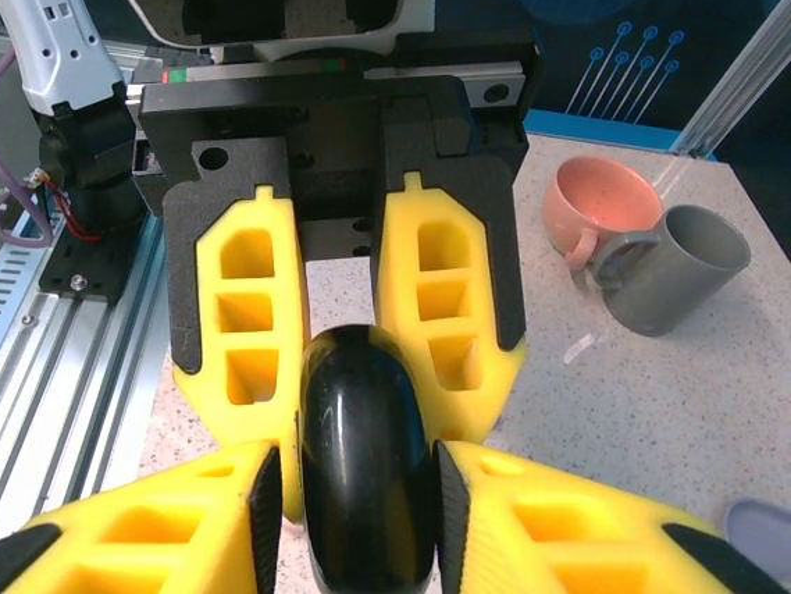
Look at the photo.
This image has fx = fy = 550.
1. Suppose a half-photo thumbnail must include the orange cup. Which half, right or left, should it show?
right
2. To drag the orange cup toward the centre of the photo, which way should it be pulled, left or right?
left
